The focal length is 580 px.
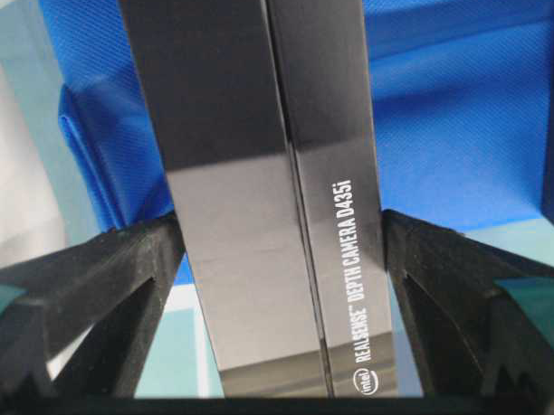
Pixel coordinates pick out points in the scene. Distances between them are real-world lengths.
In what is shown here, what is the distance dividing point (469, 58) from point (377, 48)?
0.129 ft

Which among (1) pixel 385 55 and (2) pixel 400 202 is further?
(2) pixel 400 202

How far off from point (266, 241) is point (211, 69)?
1.85 inches

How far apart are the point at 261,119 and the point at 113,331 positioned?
6.1cm

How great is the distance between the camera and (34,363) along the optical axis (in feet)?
0.306

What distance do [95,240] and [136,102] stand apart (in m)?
0.079

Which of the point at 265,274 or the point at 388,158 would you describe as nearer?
the point at 265,274

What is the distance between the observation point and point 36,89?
0.561ft

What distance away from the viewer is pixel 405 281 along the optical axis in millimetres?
143

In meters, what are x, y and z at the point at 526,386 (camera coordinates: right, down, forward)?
(0.037, 0.027, 0.087)

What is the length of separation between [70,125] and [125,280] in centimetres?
6.5

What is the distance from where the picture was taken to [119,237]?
135mm

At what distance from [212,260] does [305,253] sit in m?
0.025

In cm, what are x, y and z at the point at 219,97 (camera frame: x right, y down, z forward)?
(-1.3, -2.5, 13.1)

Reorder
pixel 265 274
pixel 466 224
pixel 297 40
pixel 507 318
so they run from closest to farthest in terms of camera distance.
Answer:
pixel 507 318 < pixel 297 40 < pixel 265 274 < pixel 466 224

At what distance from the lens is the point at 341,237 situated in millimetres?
151

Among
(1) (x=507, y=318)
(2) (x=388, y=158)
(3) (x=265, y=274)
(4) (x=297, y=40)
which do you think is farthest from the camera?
(2) (x=388, y=158)

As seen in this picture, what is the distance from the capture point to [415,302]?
0.458 feet

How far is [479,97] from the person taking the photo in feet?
0.758

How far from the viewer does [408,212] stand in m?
0.254

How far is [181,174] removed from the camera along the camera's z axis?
0.454ft

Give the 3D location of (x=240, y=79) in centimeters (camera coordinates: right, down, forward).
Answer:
(-0.8, -2.9, 12.9)
